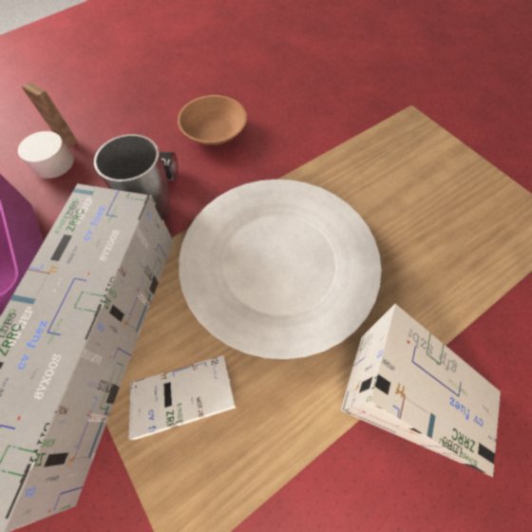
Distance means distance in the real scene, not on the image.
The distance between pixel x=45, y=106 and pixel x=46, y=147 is 2 inches.
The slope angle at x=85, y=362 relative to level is 90 degrees.
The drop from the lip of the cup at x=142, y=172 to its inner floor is 3 inches.
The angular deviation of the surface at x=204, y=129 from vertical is 90 degrees.
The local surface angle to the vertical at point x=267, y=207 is 70 degrees.
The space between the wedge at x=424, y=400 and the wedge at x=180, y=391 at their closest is 4 inches.
